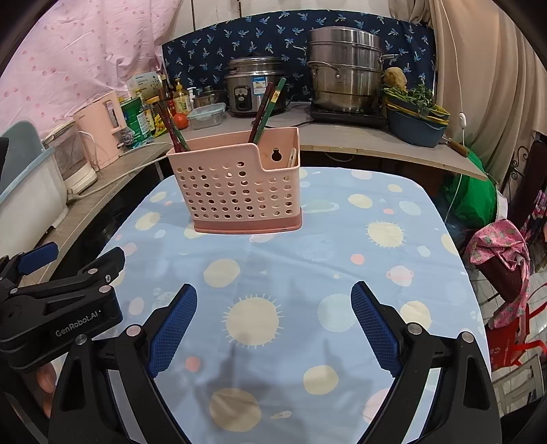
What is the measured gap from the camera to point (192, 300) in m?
0.094

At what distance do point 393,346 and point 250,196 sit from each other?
26.0 cm

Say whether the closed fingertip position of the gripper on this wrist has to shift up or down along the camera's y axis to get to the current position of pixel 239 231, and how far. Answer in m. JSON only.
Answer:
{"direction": "up", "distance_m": 0.033}

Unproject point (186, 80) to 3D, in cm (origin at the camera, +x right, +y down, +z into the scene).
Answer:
(-51.2, -86.0, 91.7)

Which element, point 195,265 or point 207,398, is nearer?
point 207,398

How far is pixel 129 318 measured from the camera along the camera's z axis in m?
0.229

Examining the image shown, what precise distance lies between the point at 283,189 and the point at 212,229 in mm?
142

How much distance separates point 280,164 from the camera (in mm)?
319

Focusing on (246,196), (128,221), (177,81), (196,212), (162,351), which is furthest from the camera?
(177,81)

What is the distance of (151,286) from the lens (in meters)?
0.269

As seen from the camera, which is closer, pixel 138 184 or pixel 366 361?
pixel 366 361

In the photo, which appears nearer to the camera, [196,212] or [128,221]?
[196,212]

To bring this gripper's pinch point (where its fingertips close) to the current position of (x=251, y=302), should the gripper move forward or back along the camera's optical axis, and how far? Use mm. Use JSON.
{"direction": "forward", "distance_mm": 116}

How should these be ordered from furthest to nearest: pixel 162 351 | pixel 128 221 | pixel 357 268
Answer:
pixel 128 221, pixel 357 268, pixel 162 351

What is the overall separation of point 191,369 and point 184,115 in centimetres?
89.9

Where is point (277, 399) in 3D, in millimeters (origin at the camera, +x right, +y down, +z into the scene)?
(2, 167, 159)

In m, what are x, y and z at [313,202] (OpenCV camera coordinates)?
(0.070, -0.050, 0.380)

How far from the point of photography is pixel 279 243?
311 millimetres

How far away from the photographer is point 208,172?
26.8 cm

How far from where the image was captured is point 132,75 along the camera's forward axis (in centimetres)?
68.0

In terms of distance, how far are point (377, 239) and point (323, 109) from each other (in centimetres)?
57.4

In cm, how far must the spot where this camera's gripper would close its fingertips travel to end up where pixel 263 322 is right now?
11.9

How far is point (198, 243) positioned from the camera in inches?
12.95

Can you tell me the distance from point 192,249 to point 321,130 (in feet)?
1.694

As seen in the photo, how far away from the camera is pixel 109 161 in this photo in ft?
1.743

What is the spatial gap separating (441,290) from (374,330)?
0.239 meters

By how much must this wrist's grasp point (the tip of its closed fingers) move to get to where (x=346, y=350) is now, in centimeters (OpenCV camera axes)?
(7.4, 9.1, 5.9)
